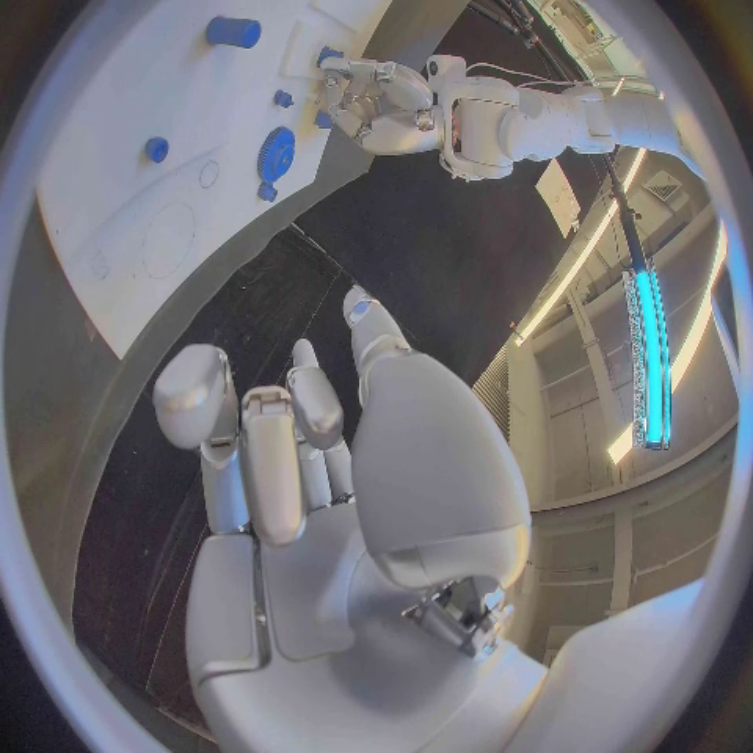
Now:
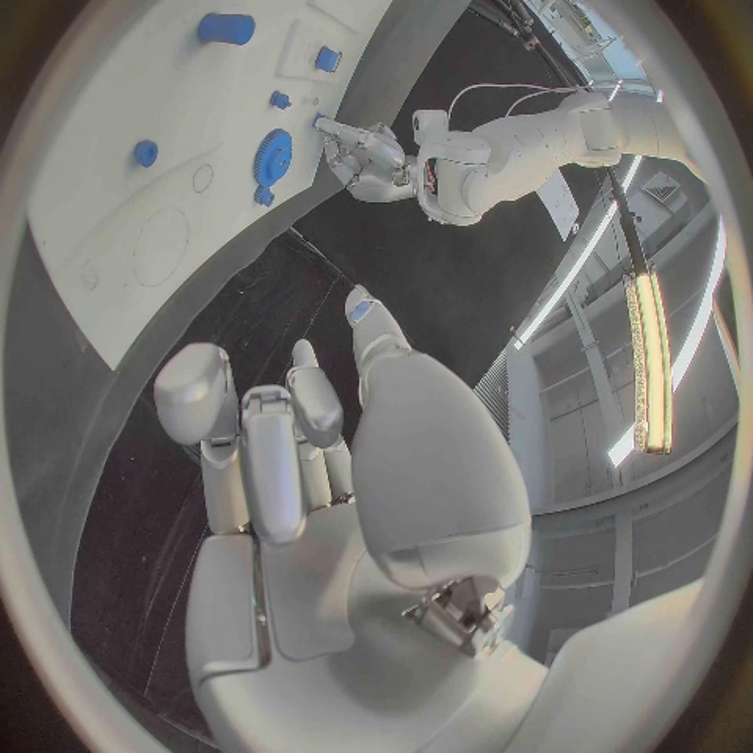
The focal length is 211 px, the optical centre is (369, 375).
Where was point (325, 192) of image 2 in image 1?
[326, 188]
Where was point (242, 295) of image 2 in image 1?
[244, 291]
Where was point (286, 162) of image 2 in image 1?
[289, 159]
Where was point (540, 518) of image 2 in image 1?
[539, 515]
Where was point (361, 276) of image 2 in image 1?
[362, 272]
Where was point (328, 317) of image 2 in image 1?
[329, 313]
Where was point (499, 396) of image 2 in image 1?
[500, 392]
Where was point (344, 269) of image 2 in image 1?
[345, 264]
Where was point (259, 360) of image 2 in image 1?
[261, 355]
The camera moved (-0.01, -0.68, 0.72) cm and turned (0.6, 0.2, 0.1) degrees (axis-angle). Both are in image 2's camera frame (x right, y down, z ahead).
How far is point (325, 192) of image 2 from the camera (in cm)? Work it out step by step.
In image 1: (326, 188)
Lens distortion: too large to triangulate
Depth ~ 42.4 cm
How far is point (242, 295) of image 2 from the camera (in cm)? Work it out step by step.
In image 1: (244, 291)
Lens distortion: too large to triangulate
Depth ~ 66.3 cm
